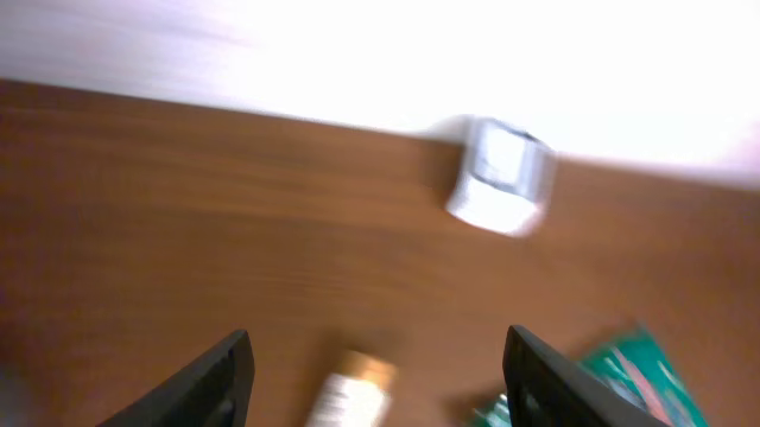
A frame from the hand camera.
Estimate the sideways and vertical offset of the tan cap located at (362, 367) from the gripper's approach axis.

Left 1.8 centimeters and down 23.2 centimeters.

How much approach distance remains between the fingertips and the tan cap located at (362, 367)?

Roughly 20.6 centimeters.

